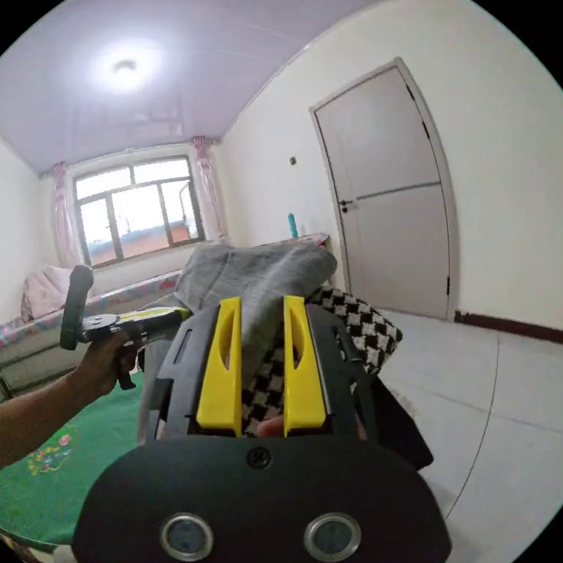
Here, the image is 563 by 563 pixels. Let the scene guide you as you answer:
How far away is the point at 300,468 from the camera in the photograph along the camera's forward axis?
3.7 cm

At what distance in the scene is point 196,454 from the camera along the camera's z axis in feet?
0.12

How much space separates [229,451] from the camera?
0.04m

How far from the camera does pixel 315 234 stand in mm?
2299

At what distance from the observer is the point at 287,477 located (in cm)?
3.6

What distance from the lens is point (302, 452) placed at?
0.04 metres

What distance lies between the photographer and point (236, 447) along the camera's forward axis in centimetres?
4.1
